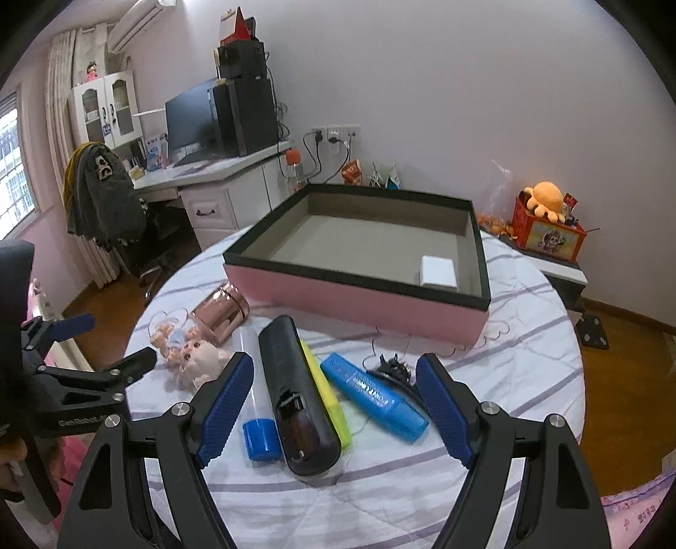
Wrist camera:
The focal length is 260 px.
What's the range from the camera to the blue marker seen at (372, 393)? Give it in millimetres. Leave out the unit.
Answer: 188
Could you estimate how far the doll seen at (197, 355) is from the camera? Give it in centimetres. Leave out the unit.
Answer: 20.4
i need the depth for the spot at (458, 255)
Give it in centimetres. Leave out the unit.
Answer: 33.3
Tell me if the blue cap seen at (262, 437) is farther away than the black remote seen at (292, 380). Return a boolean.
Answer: False
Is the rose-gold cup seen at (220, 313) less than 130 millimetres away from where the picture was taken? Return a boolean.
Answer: False
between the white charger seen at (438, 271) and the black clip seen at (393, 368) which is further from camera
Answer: white charger
